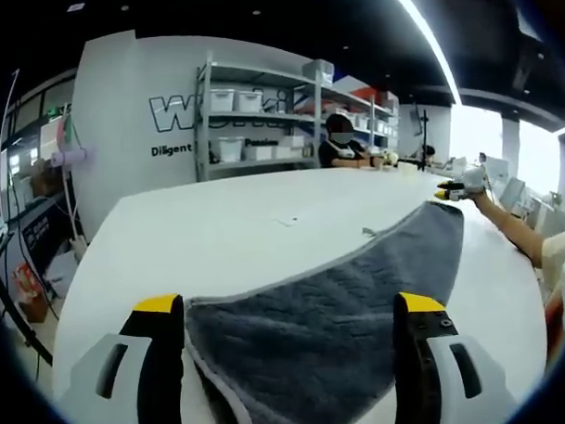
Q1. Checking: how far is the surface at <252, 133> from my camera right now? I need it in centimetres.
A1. 266.7 cm.

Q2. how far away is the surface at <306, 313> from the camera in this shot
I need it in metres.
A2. 0.177 m.

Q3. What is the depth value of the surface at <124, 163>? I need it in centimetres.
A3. 173.3 cm.

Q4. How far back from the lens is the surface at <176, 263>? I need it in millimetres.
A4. 267 mm.

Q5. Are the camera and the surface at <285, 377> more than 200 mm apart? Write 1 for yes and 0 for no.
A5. 0

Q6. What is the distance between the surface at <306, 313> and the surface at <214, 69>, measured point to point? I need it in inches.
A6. 91.2 in.

